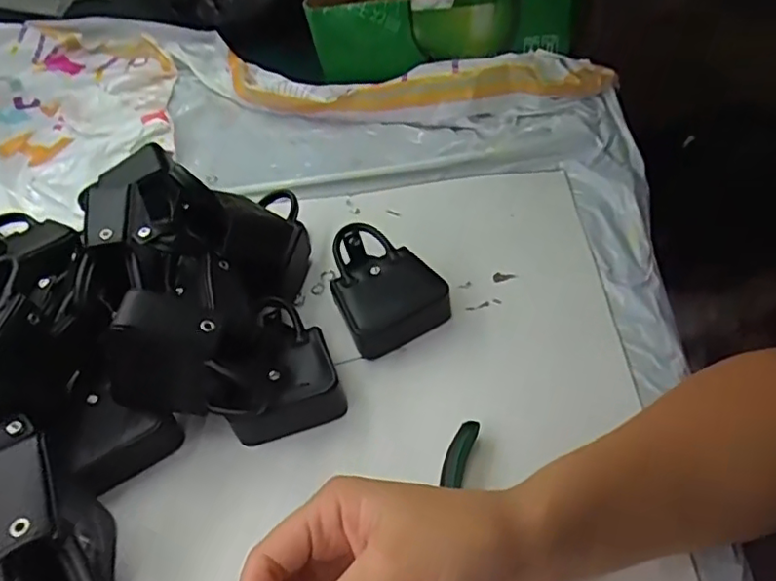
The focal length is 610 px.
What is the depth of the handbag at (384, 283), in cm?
46.8
